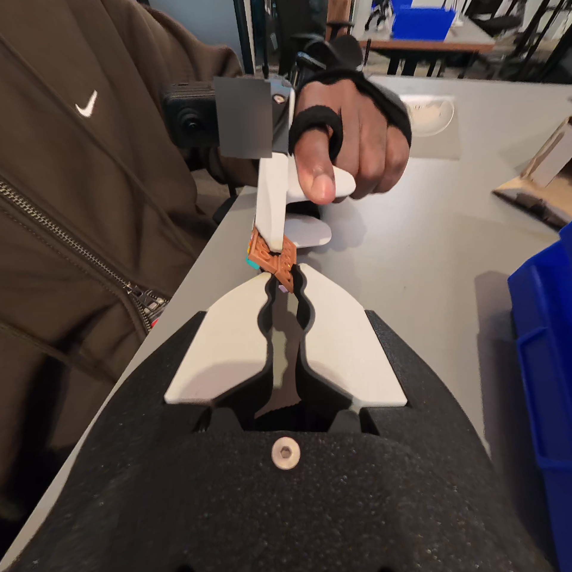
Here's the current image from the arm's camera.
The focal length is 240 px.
Input: Give an estimate of the distance between the grey table @ (418, 247) and the point at (160, 232).
Output: 28.2 centimeters
Input: From the viewpoint of this shot, is the blue bin @ (541, 356) under 35 centimeters away? True or false?
Output: true
Input: Which lies at the greater depth: the grey table @ (418, 247) or the brown zipped jacket @ (93, 185)?
Output: the grey table
Input: What's the camera depth reading for the point at (98, 367)?
Output: 20.8 centimeters
Input: Please tell me whether the point at (160, 232) or the point at (183, 338) is farther from the camera.
Output: the point at (160, 232)
Input: If I drew a straight line from the brown zipped jacket @ (93, 185) to the blue bin @ (541, 356), how long would it be?
Output: 35.7 centimeters
